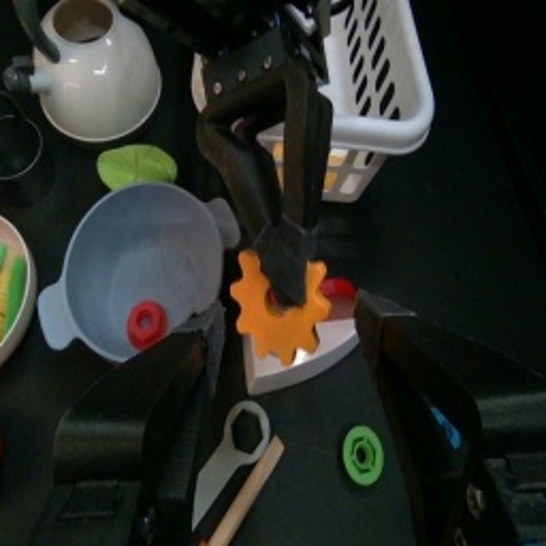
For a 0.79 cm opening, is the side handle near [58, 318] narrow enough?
no
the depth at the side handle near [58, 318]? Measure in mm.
approx. 234 mm
